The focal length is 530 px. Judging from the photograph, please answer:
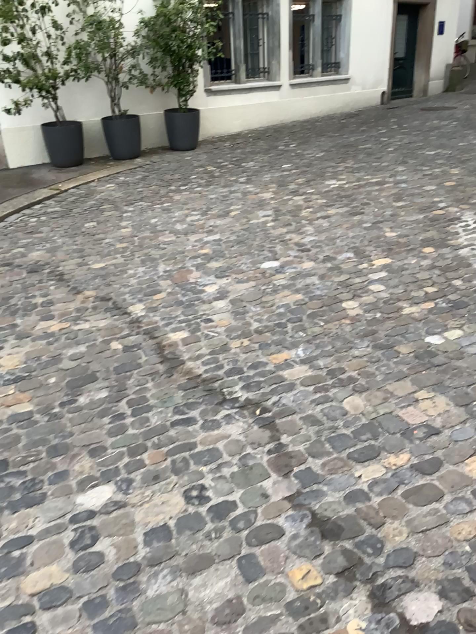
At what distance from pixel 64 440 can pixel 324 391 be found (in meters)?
1.13

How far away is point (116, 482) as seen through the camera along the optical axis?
195cm

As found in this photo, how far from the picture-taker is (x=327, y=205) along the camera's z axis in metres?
4.98

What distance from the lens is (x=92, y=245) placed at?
4.42 metres

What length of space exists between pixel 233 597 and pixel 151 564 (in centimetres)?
28

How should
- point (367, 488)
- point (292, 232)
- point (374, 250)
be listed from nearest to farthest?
point (367, 488) < point (374, 250) < point (292, 232)

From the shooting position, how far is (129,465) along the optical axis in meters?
2.03

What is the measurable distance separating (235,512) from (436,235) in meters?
2.91

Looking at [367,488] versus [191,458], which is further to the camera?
[191,458]

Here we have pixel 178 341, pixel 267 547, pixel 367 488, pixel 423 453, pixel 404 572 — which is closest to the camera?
pixel 404 572

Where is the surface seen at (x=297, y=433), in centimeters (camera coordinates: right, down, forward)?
(24, 49, 212)

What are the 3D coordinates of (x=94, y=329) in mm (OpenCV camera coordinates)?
(-832, 113, 3082)

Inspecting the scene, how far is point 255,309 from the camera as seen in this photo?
10.2 ft

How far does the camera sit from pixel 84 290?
3600 millimetres

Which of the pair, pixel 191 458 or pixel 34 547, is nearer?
pixel 34 547

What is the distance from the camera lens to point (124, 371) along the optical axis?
2646 millimetres

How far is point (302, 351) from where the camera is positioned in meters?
2.66

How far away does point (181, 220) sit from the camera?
483 centimetres

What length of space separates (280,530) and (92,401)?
113 cm

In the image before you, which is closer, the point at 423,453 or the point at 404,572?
the point at 404,572

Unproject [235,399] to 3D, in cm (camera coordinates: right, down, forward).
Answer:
(-1, 40, 236)

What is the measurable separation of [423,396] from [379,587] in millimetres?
936

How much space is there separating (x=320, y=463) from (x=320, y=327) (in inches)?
41.1
